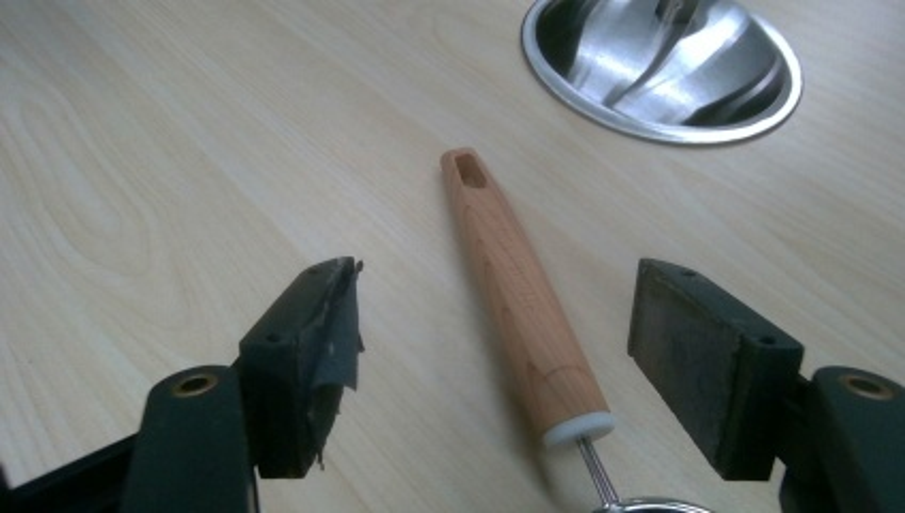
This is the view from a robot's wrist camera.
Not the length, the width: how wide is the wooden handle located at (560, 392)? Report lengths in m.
About 0.02 metres
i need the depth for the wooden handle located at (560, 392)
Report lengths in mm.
About 131 millimetres
